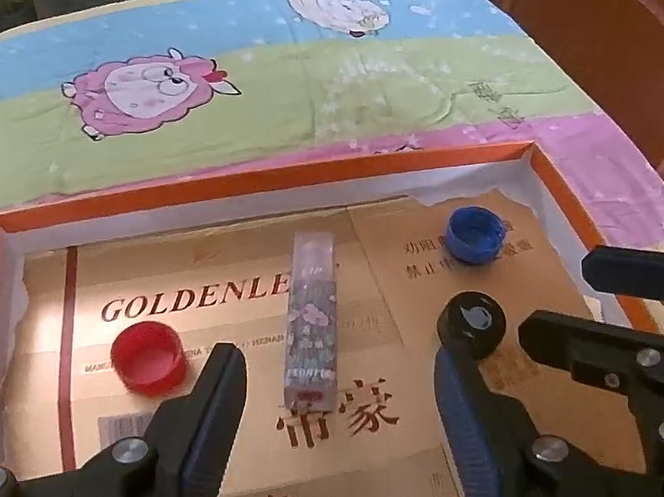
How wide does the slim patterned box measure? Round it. 2 cm
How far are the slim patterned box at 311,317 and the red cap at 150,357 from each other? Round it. 7 cm
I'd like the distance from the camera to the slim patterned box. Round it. 19 cm
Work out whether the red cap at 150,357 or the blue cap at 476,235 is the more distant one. The blue cap
